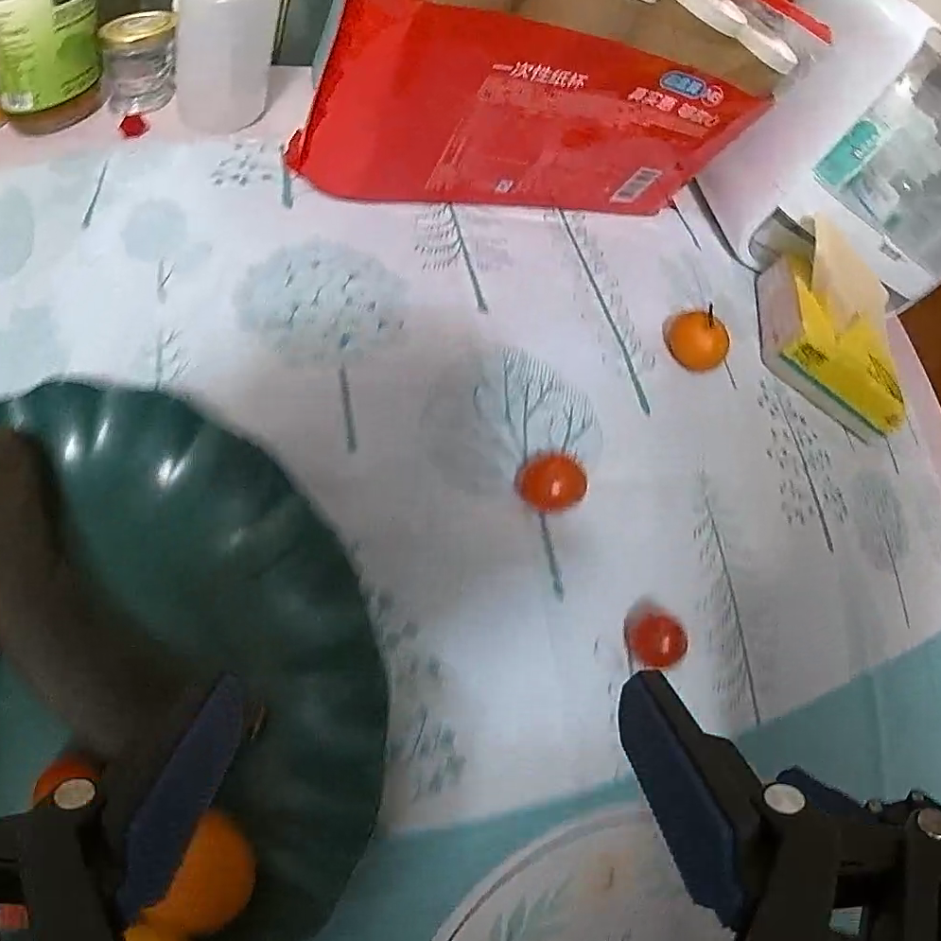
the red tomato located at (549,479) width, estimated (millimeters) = 28
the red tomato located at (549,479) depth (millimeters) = 248
